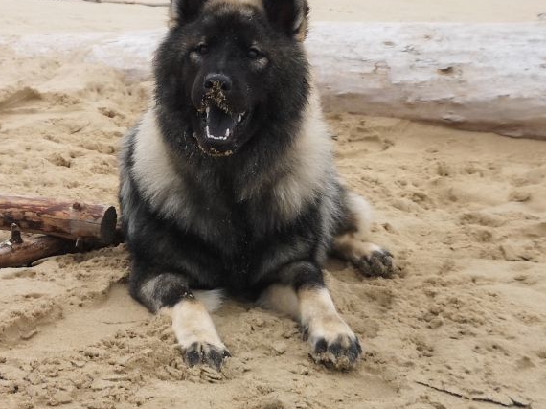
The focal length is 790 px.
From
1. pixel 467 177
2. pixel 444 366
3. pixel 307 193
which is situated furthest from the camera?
pixel 467 177

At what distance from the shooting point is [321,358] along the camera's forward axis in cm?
324

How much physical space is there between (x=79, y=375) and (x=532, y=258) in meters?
2.74

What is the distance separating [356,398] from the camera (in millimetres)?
3016

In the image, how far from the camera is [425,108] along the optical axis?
246 inches

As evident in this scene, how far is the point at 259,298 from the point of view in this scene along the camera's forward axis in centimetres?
399

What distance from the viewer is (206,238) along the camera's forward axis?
12.8ft

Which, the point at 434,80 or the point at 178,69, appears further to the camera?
the point at 434,80

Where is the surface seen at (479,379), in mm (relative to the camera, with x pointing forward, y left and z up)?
(3244, -818, -699)

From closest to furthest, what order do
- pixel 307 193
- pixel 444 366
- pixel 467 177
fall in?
pixel 444 366
pixel 307 193
pixel 467 177

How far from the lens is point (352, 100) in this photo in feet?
21.2

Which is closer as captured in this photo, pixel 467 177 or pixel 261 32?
pixel 261 32

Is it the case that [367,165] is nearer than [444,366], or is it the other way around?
[444,366]

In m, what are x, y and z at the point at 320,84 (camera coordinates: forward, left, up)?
(6.46, -0.38, 0.98)

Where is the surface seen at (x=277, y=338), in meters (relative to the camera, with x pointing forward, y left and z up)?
(3.47, -0.02, -0.59)

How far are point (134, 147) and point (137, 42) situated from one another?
292cm

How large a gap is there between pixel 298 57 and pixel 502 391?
178cm

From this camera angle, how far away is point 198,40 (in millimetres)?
3728

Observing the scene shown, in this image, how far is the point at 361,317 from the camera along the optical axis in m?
3.80

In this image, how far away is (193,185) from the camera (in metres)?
3.88

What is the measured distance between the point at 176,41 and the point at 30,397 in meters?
1.89

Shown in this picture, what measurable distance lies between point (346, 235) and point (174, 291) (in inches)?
55.4

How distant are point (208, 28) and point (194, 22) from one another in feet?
0.49
